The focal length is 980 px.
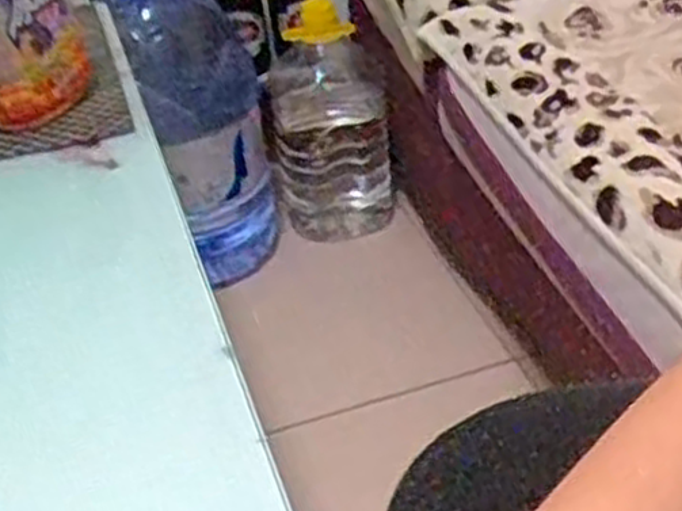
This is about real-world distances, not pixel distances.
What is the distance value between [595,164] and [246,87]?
2.357 feet

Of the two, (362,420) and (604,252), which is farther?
(362,420)

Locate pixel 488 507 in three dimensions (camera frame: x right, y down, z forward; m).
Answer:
(0.065, 0.111, 0.428)

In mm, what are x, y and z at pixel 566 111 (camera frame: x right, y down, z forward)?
(203, -130, 874)

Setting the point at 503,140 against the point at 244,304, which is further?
the point at 244,304

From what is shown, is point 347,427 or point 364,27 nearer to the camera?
point 347,427

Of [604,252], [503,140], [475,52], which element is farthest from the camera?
[475,52]

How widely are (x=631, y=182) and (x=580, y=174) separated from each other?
0.139 feet

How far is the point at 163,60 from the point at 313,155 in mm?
231

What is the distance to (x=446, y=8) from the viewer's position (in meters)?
1.072

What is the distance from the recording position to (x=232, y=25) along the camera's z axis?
139.7cm

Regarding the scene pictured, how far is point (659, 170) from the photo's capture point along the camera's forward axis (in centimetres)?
77.0

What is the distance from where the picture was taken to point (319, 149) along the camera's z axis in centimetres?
132.8

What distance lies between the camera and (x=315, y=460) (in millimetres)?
1125

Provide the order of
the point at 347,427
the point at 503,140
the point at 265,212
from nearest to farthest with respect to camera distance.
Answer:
the point at 503,140 → the point at 347,427 → the point at 265,212

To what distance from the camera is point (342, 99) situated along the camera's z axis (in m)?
1.373

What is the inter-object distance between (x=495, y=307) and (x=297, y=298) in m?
0.327

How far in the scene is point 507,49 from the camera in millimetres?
980

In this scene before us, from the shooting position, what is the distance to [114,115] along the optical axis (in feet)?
2.660

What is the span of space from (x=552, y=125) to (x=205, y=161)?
0.498 metres

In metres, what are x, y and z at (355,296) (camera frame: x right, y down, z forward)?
(0.022, 0.060, 1.452)

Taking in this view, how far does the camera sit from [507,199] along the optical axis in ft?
3.939

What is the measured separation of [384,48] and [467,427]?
1.003 meters
